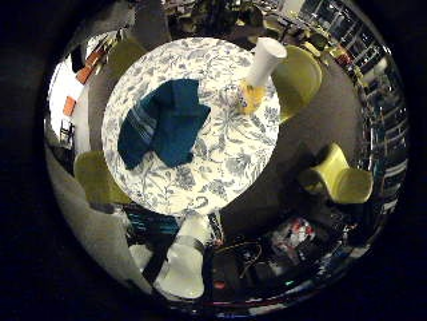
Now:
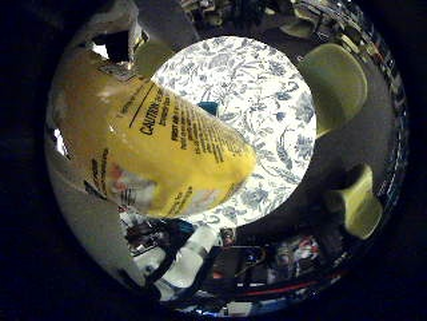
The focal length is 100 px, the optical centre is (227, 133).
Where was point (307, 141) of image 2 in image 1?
[273, 110]
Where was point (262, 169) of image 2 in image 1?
[240, 134]
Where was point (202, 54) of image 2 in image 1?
[181, 49]
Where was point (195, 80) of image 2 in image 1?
[174, 69]
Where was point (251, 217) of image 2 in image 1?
[240, 187]
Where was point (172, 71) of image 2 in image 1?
[151, 62]
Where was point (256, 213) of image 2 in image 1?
[244, 181]
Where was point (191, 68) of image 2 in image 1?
[170, 59]
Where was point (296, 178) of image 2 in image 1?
[272, 140]
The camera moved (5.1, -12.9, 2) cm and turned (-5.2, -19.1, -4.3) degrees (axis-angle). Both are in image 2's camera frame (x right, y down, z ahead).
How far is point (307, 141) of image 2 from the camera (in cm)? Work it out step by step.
In image 1: (273, 110)
Lens distortion: too large to triangulate
Depth by eye ≈ 27.0 cm
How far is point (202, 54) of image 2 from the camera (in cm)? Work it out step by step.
In image 1: (181, 49)
Lens distortion: too large to triangulate
Depth by eye ≈ 43.5 cm
